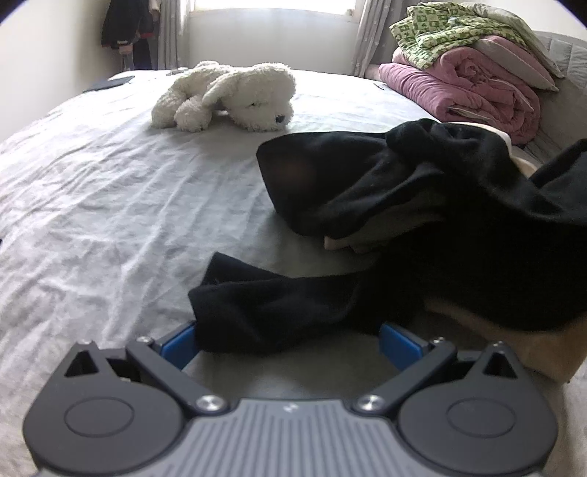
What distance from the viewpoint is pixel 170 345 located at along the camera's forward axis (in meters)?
0.104

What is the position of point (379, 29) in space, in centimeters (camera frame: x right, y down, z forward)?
(70.3, -180.3, 151.4)

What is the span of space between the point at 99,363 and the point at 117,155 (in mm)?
377

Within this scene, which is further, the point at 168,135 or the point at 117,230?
the point at 168,135

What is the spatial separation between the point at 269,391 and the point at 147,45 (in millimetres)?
2658

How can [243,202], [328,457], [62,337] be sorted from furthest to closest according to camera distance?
[243,202]
[62,337]
[328,457]

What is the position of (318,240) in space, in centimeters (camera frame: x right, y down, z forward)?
(2.4, -1.5, 23.6)

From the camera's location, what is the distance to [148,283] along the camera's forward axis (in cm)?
18.2

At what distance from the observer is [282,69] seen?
37.8cm

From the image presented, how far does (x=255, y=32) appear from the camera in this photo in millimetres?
1698

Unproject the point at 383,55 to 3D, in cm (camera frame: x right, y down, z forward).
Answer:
(77.0, -165.9, 170.4)

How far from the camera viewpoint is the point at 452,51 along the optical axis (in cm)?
57.4

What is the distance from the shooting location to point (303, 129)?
0.440 meters

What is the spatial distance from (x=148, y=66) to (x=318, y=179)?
2.544m

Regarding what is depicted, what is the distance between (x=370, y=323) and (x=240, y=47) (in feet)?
8.151

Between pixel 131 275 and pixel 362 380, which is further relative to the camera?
pixel 131 275

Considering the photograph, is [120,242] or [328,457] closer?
[328,457]

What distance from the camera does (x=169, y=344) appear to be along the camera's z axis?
0.340 feet

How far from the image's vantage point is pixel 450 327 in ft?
0.559

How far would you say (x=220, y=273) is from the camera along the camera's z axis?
0.175 m

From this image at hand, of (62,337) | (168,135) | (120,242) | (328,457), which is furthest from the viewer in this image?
(168,135)

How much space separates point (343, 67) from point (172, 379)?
2496 millimetres

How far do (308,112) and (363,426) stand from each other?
0.590m
